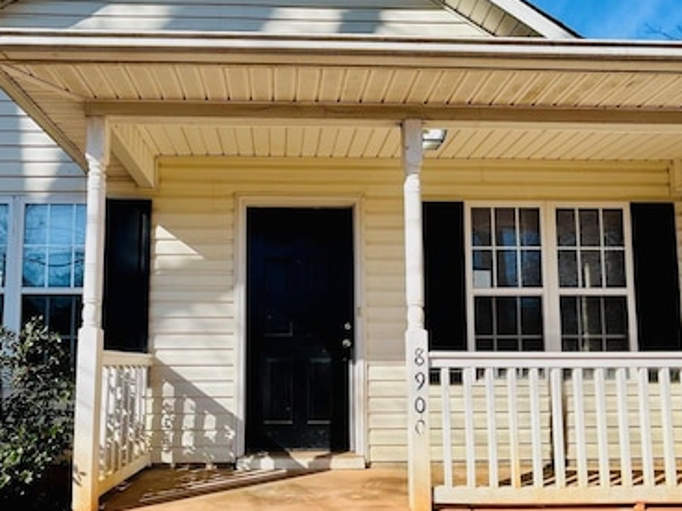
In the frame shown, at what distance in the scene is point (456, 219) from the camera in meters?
5.49

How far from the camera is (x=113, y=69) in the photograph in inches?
134

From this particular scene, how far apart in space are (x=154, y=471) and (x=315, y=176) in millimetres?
2408

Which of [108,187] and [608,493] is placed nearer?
[608,493]

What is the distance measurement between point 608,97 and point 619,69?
37cm

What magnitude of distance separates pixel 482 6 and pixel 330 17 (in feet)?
3.98

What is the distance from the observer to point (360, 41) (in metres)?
3.39

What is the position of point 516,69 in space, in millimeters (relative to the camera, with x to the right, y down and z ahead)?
(857, -919, 3543)

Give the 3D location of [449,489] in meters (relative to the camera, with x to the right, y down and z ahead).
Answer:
(0.55, 1.21, 3.78)

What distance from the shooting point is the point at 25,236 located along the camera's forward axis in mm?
5230

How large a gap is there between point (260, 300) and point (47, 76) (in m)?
2.43

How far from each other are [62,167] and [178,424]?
7.00 feet

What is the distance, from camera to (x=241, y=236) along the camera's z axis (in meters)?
5.35

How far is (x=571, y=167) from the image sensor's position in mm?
5629

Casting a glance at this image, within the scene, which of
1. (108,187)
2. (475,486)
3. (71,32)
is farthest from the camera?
(108,187)

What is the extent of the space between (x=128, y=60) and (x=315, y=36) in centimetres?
90

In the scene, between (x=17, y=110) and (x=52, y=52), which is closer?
(x=52, y=52)

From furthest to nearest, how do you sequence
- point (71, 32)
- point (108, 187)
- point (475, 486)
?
point (108, 187), point (475, 486), point (71, 32)

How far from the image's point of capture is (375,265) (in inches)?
213

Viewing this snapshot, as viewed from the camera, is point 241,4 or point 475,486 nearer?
point 475,486

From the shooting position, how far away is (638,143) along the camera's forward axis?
201 inches

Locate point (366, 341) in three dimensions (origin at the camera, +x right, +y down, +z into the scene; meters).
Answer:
(0.18, 0.63, 5.32)

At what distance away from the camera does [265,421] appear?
17.4ft
